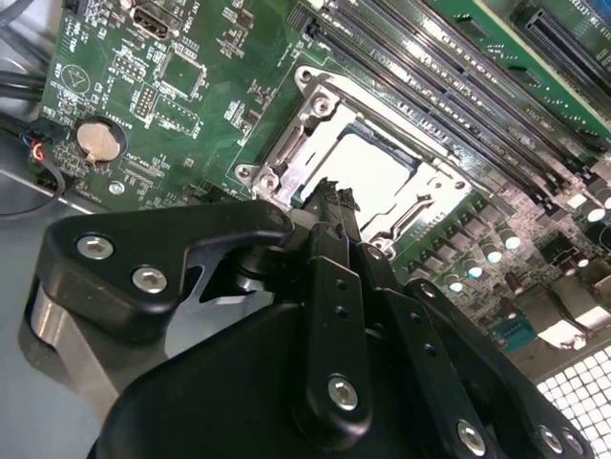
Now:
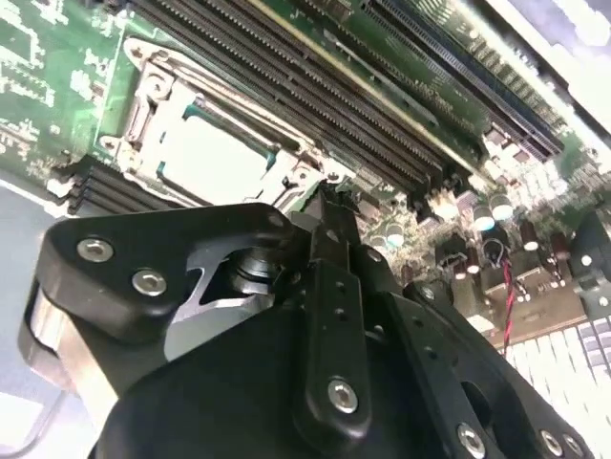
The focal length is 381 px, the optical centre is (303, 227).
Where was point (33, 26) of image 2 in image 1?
[207, 61]
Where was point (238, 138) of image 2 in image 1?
[386, 152]
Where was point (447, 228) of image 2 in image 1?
[553, 227]
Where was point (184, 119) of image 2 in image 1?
[339, 138]
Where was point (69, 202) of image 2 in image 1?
hidden
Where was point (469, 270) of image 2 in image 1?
[580, 264]
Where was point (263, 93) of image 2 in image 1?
[417, 108]
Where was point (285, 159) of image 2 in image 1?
[425, 170]
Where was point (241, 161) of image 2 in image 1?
[383, 175]
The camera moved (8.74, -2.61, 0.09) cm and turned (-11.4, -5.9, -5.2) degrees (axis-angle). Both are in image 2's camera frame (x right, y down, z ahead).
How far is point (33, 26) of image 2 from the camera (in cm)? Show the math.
Same point in image 1: (207, 61)
Lens distortion: small
Without the rotation = (207, 61) rotated by (11.4, 5.9, 5.2) degrees = (260, -42)
Disparity in x = 260 − 33 = 227 px
Pixels from centre = 260 − 303 = -43 px
Depth = (focal length × move right − pixels from centre × move ahead) ÷ disparity = (381 × 8.74 − (-43) × 0.09) ÷ 227 = (3329.94 − (-3.87)) ÷ 227 = 3333.81 ÷ 227 = 14.7 cm
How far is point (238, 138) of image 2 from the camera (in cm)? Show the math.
Same point in image 1: (386, 152)
Lens distortion: small
Without the rotation = (386, 152) rotated by (11.4, 5.9, 5.2) degrees = (446, 76)
Disparity in x = 446 − 238 = 208 px
Pixels from centre = 446 − 303 = 143 px
Depth = (focal length × move right − pixels from centre × move ahead) ÷ disparity = (381 × 8.74 − 143 × 0.09) ÷ 208 = (3329.94 − 12.87) ÷ 208 = 3317.07 ÷ 208 = 15.9 cm
